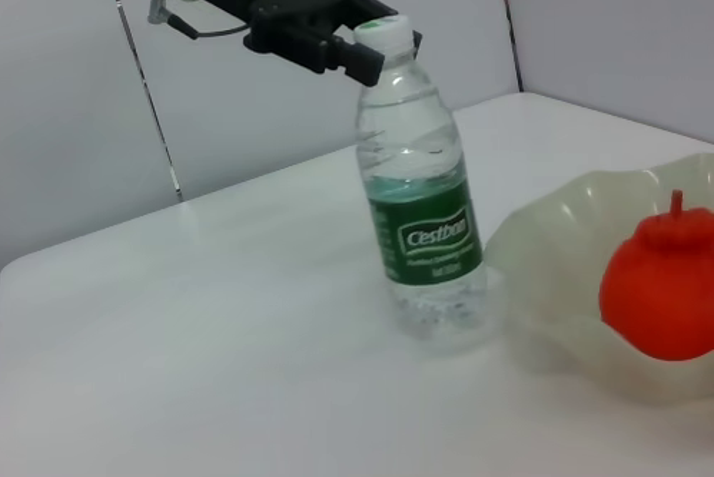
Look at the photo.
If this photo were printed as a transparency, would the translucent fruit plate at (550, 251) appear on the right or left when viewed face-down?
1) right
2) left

2

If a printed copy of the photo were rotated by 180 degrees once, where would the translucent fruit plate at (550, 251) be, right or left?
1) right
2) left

2

